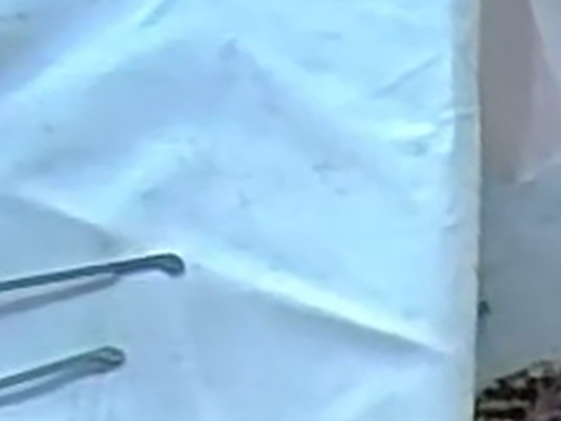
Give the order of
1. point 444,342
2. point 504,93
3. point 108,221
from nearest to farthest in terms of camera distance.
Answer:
point 444,342 < point 108,221 < point 504,93

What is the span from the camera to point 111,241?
0.574m

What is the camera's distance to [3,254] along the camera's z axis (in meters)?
0.575

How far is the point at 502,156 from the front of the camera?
839mm

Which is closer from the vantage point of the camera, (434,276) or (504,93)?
(434,276)

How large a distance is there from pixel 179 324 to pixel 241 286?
26 mm

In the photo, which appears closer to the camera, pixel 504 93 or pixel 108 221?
pixel 108 221

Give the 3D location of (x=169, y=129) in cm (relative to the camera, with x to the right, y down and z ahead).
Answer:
(-4.2, -3.1, 61.1)

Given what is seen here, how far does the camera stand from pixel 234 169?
0.595m

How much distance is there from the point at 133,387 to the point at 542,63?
0.371 metres

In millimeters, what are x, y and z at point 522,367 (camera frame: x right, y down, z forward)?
(183, 118, 1182)

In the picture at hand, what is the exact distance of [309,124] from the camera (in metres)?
0.612

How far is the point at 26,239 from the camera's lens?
0.579 metres

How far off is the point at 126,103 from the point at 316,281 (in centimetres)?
11.4

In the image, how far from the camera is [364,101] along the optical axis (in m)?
0.616

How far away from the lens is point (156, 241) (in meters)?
0.572

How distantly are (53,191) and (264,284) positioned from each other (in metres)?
0.092

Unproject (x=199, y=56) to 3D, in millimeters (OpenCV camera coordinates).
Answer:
(-32, -62, 648)

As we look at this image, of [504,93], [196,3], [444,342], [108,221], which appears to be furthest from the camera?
[504,93]

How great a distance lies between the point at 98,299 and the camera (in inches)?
21.89

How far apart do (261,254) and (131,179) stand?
6.1 centimetres

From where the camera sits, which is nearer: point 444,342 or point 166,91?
point 444,342

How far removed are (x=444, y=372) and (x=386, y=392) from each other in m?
0.020
